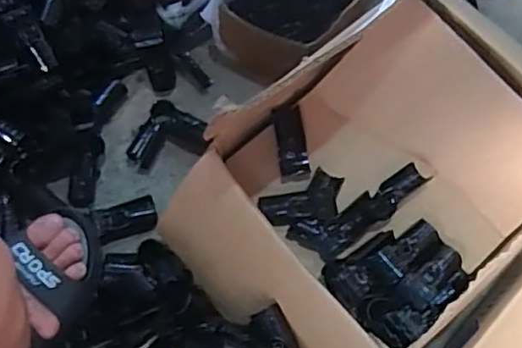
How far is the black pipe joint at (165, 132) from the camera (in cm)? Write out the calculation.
Edges: (177, 107), (139, 172)
Physical span ≈ 9.1 cm
Span in the image = sqrt((177 - 139)^2 + (172 - 107)^2) = 75 px
Focal length ≈ 640 px
Depth = focal length * physical span / span in the image = 640 * 9.1 / 75 = 77.7 cm
